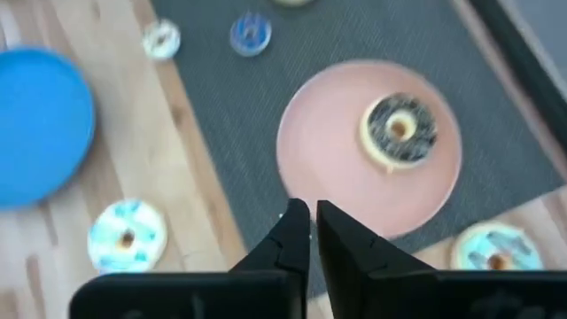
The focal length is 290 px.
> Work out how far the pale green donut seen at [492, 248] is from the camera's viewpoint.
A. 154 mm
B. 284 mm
B
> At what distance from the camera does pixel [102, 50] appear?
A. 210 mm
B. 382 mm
B
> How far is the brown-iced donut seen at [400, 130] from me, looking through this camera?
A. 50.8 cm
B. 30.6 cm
B
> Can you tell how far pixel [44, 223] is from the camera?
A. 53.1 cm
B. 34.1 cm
B
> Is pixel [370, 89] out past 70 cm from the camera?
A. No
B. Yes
A
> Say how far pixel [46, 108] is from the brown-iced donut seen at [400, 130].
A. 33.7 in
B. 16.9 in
B
